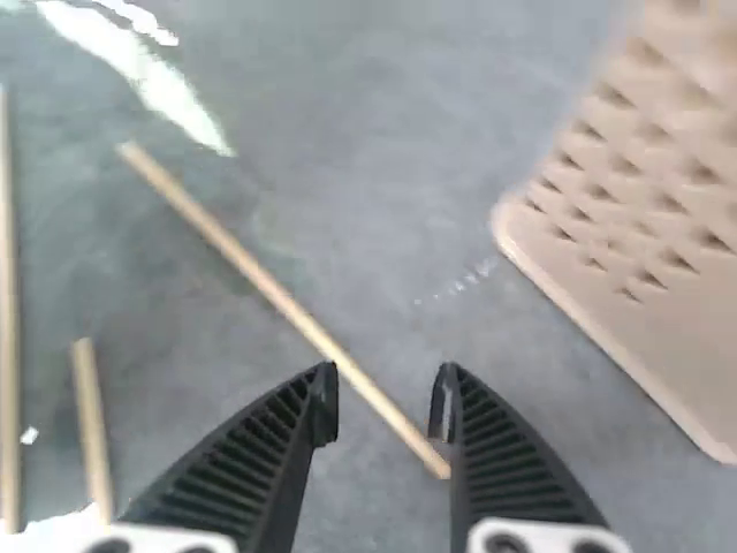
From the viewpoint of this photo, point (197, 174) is 0.228 m away.
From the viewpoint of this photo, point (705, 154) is 0.138 m away.
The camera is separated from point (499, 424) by 0.098 m.
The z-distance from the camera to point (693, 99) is 0.130 m.
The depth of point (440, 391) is 0.115 m.
